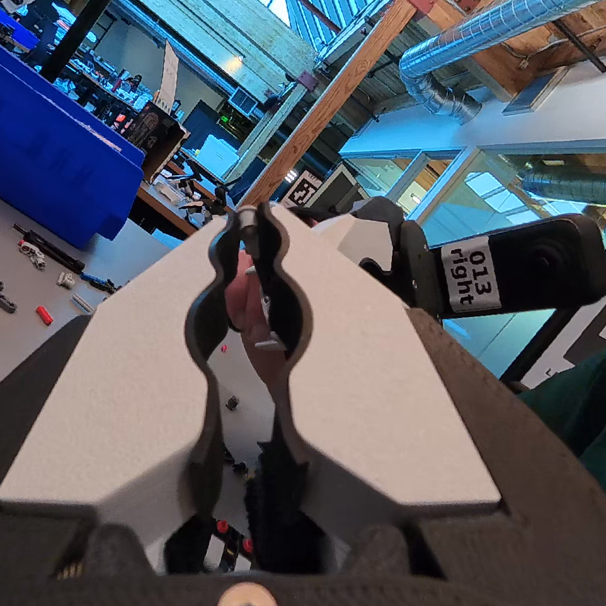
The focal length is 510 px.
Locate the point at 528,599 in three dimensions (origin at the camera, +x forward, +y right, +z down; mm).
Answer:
(60, 23, 31)

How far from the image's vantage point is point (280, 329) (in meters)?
0.108

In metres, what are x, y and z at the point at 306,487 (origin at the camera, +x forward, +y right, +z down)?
(0.073, 0.000, 0.025)

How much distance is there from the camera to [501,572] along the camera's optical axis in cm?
6.2

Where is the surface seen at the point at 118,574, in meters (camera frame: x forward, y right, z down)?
(0.056, -0.021, 0.029)

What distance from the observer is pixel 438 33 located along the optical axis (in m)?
4.295

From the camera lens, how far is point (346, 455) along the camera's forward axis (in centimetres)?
7.1

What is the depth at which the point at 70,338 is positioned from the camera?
86mm

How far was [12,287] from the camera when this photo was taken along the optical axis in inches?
12.75

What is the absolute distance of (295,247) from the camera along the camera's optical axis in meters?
0.113

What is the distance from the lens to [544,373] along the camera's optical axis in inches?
32.87

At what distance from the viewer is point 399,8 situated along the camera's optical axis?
13.239ft
